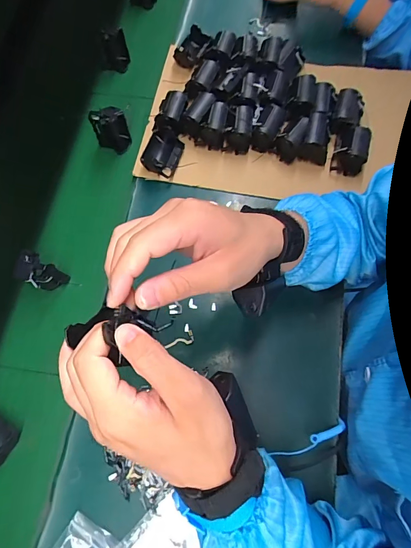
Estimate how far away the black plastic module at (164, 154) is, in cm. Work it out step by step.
Edges: (172, 130), (152, 172)
Physical span ~ 7.6 cm
Span in pixels = sqrt((172 - 152)**2 + (172 - 130)**2) = 47 px
Focal length ~ 340 px
Depth = focal length * physical span / span in pixels = 340 * 7.6 / 47 = 55.0 cm
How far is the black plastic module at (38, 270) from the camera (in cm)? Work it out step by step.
Edges: (17, 259), (68, 283)
Physical span ~ 8.1 cm
Span in pixels = sqrt((68 - 17)**2 + (283 - 259)**2) = 56 px
Depth = focal length * physical span / span in pixels = 340 * 8.1 / 56 = 49.2 cm
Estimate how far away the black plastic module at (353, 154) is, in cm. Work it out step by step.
Edges: (356, 126), (346, 176)
Physical span ~ 8.2 cm
Span in pixels = sqrt((356 - 346)**2 + (176 - 126)**2) = 51 px
Depth = focal length * physical span / span in pixels = 340 * 8.2 / 51 = 54.7 cm
